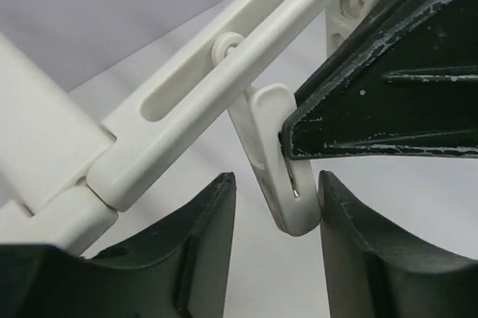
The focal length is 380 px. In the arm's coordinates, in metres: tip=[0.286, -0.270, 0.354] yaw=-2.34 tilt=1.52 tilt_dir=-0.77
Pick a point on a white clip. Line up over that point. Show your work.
White clip: at (260, 112)
Going straight down, the gripper lands at: (275, 181)
Gap right in the image ≈ -0.002 m
Gap up in the image ≈ -0.002 m
Image right, in the arm's axes = (cos(yaw), sin(yaw)) = (cos(-2.34), sin(-2.34)) = (-0.696, -0.718)
Image up, in the arm's axes = (-sin(yaw), cos(yaw)) = (0.718, -0.696)
Move = gap right * image right + gap up * image up = -0.002 * (-0.696, -0.718) + (-0.002) * (0.718, -0.696) = (0.000, 0.003) m
New position = tip + move = (0.286, -0.270) + (0.000, 0.003) = (0.286, -0.267) m
Distance to move = sqrt(0.000^2 + 0.003^2) = 0.003 m
Lined up before the move (within 0.02 m)? 0.003 < 0.02, so yes
